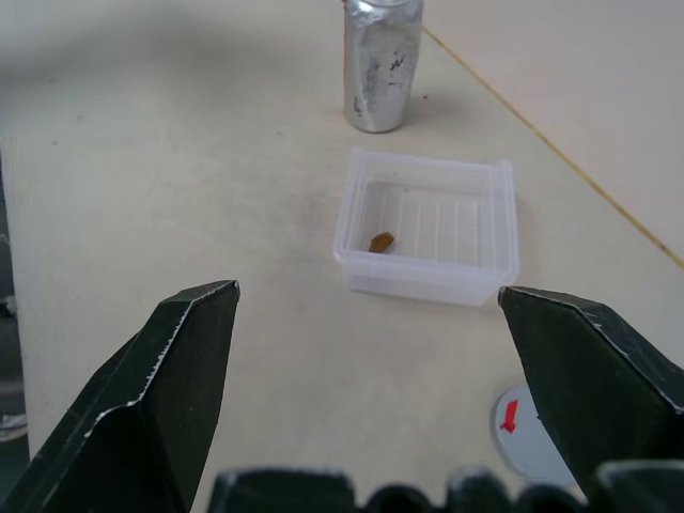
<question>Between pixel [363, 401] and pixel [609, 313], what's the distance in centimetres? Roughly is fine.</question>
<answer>16 centimetres</answer>
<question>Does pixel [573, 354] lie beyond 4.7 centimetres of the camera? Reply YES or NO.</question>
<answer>YES</answer>
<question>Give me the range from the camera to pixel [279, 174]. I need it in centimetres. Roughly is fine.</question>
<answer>30 centimetres</answer>
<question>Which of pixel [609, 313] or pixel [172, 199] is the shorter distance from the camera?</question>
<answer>pixel [609, 313]</answer>
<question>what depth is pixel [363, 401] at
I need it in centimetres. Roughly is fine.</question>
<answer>21 centimetres</answer>
